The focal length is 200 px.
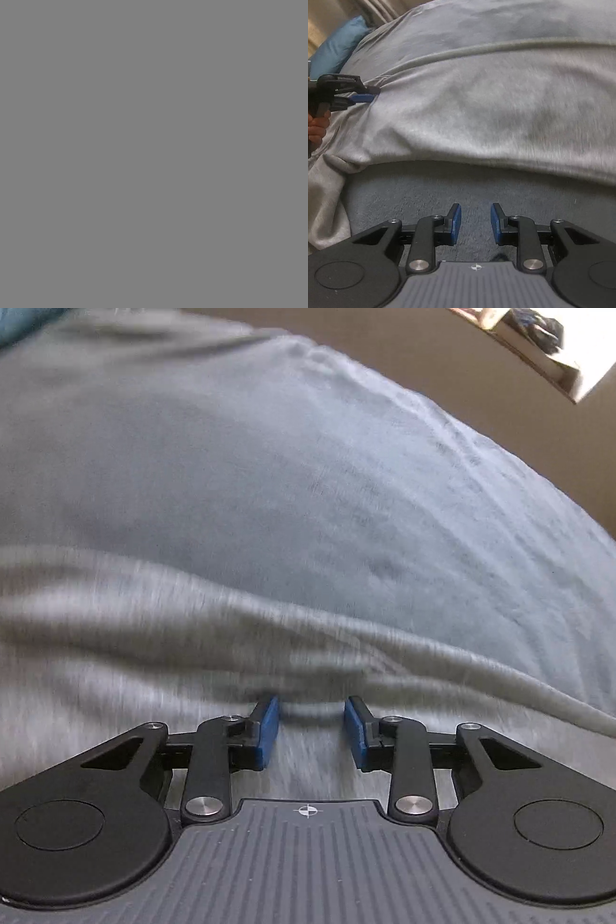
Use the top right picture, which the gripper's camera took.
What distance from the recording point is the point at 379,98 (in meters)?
0.350

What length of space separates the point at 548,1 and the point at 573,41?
7.09 inches

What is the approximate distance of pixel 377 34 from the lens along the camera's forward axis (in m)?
0.618

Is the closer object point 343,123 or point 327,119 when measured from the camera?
point 327,119

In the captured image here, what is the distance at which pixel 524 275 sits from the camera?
5.3 centimetres

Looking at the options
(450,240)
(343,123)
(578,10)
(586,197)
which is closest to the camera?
(450,240)

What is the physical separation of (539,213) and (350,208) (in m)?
0.278

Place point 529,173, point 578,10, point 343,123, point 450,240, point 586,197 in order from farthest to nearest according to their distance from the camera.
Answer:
point 343,123 > point 578,10 > point 529,173 > point 586,197 > point 450,240

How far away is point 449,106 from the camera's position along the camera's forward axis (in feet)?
0.818

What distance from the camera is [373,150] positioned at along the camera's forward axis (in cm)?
28.2

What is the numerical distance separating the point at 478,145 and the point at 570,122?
0.329 feet

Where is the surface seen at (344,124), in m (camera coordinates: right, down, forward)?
(-0.269, -0.069, 0.383)

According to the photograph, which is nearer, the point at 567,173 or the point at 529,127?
the point at 567,173

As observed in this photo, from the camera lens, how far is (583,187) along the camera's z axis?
152 mm

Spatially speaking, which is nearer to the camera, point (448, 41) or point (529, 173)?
point (529, 173)

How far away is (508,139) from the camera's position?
196mm

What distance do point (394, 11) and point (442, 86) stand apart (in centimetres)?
130.8

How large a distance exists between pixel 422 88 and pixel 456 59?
72 mm

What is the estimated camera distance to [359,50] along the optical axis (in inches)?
25.45

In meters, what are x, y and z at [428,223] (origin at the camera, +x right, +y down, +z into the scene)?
(-0.017, 0.034, 0.090)

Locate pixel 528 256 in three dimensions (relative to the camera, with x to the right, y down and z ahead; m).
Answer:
(0.024, 0.037, 0.061)

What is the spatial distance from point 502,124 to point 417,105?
5.47 inches

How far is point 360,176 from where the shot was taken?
28.9cm
